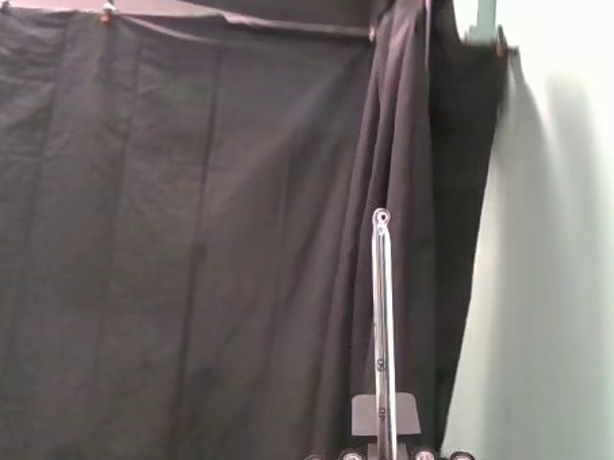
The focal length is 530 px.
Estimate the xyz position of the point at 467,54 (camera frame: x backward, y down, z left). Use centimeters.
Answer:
(-128.6, -43.7, -39.9)

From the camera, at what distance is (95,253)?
4.011 feet

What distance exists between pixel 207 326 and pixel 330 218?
361mm

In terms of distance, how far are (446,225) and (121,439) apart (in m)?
0.837

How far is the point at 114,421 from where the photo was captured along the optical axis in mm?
1152

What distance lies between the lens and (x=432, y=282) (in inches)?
37.73

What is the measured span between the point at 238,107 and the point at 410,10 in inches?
18.09

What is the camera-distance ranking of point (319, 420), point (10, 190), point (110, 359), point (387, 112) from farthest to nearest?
1. point (10, 190)
2. point (110, 359)
3. point (387, 112)
4. point (319, 420)

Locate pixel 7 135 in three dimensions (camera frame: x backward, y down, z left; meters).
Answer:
(-1.313, -0.224, 0.708)

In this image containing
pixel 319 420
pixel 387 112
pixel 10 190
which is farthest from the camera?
pixel 10 190

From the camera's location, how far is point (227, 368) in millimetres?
1172

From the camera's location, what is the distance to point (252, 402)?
1156 millimetres

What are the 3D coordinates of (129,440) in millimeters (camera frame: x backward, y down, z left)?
(-1144, 437, 367)

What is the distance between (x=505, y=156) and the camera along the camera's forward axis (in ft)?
4.220

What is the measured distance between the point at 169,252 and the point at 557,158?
0.866 m

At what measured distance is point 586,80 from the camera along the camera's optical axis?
1.018 metres

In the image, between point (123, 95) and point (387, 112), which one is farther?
point (123, 95)

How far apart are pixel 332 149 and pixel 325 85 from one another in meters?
0.170

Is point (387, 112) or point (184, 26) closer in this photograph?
point (387, 112)

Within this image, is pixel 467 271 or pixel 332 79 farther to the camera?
pixel 332 79

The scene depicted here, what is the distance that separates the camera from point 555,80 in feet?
3.688

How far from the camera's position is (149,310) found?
1.197m

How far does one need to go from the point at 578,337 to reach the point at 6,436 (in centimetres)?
115.3
